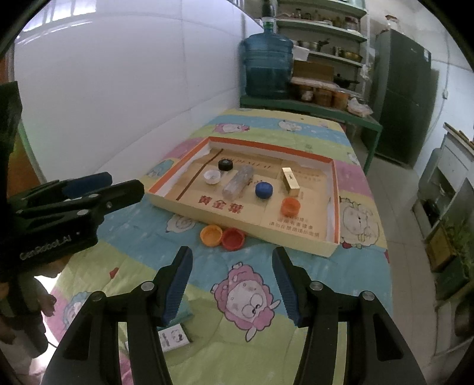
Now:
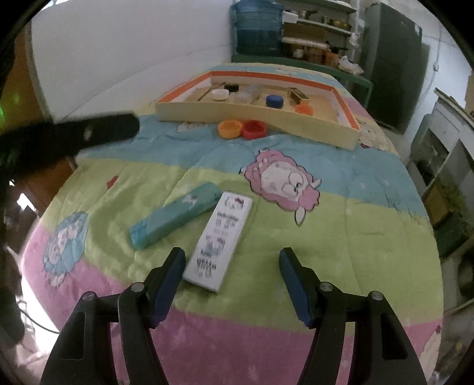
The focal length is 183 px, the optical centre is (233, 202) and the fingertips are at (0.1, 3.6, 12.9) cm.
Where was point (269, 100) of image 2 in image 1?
[258, 189]
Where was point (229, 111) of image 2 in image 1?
[211, 217]
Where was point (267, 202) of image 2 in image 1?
[227, 320]
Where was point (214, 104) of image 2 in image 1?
[197, 209]
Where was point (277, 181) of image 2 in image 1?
[240, 303]
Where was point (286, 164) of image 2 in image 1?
[253, 283]
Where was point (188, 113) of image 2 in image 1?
[176, 209]
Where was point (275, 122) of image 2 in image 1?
[254, 232]
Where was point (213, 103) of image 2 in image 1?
[197, 206]
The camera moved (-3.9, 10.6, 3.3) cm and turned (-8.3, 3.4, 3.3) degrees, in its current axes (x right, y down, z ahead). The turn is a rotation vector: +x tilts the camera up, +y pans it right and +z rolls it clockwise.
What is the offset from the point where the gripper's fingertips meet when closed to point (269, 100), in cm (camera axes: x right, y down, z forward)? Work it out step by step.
In image 1: (258, 189)
Lens distortion: too large to triangulate
Estimated depth ≈ 26.7 cm
Right of the camera ≈ 5.9 cm
Down from the camera ≈ -17.0 cm
From the fingertips = (right, down, depth) − fingertips = (5.9, -17.0, 26.7) − (0.1, 3.6, 12.9) = (5.8, -20.6, 13.8) cm
Between the fingers? no
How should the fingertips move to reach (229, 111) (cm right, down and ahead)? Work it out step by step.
In image 1: (211, 217)
Lens distortion: too large to triangulate
Estimated depth ≈ 21.9 cm
Right of the camera ≈ -0.6 cm
Down from the camera ≈ -11.8 cm
From the fingertips = (right, down, depth) − fingertips = (-0.6, -11.8, 21.9) − (0.1, 3.6, 12.9) = (-0.7, -15.4, 9.0) cm
Between the fingers? no
